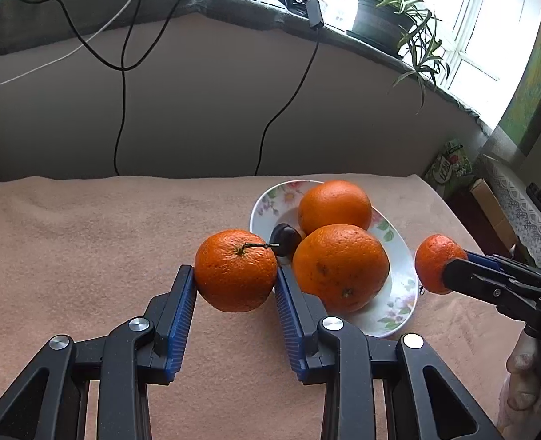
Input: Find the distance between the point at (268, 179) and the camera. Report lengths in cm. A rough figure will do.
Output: Its depth is about 33 centimetres.
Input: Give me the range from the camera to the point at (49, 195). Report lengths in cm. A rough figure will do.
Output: About 19 centimetres.
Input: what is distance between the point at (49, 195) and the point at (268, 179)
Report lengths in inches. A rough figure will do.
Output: Roughly 10 inches in a straight line.
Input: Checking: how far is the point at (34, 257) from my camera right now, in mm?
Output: Roughly 153 millimetres.
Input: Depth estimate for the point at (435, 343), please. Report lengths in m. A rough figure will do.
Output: 0.23 metres or so.
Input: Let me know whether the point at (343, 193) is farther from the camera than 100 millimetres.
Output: Yes.
